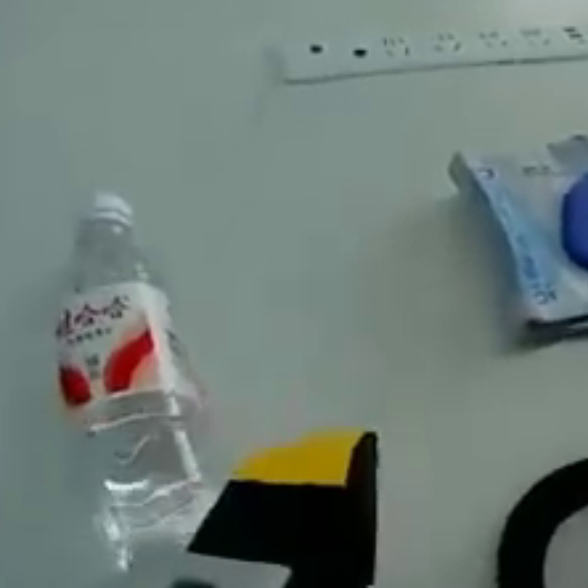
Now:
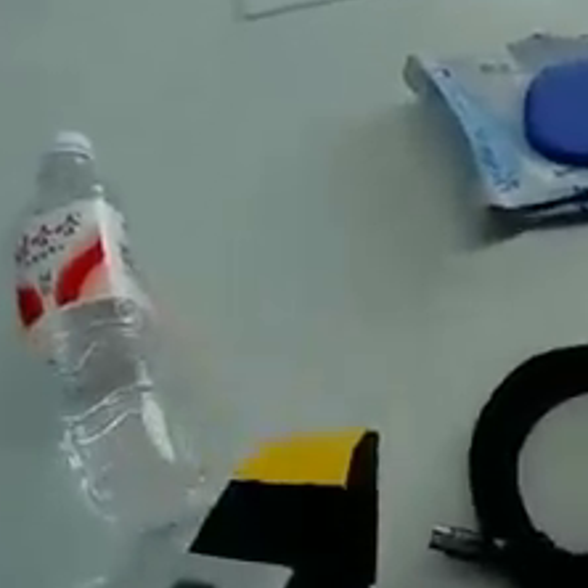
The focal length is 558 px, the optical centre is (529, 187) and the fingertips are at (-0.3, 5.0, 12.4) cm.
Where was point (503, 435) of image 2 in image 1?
[530, 536]
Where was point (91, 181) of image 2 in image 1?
[133, 257]
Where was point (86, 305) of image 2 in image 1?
[135, 395]
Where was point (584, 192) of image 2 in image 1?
out of view
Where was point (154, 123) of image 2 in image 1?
[191, 188]
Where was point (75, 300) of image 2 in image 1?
[125, 389]
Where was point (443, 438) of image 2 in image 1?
[474, 535]
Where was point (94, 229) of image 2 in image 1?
[141, 315]
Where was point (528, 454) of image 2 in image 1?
[552, 554]
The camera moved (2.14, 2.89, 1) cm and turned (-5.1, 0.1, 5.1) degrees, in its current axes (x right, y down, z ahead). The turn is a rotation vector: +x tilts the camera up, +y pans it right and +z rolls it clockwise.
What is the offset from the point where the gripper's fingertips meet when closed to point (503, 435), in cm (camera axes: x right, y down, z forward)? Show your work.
Match in image 1: (530, 536)
Lens distortion: too large to triangulate
Depth by eye ≈ 18.9 cm
Right of the camera ≈ -0.9 cm
Down from the camera ≈ 9.0 cm
Offset = (right, down, depth) - fingertips = (-0.9, 9.0, 18.9) - (-0.3, 5.0, 12.4) = (-0.6, 4.0, 6.5) cm
Between the fingers? no
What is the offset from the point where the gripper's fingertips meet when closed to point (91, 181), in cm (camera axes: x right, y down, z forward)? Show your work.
Match in image 1: (133, 257)
Lens distortion: too large to triangulate
Depth by eye ≈ 18.9 cm
Right of the camera ≈ -19.2 cm
Down from the camera ≈ -0.3 cm
Offset = (right, down, depth) - fingertips = (-19.2, -0.3, 18.9) - (-0.3, 5.0, 12.4) = (-18.9, -5.3, 6.5) cm
Between the fingers? no
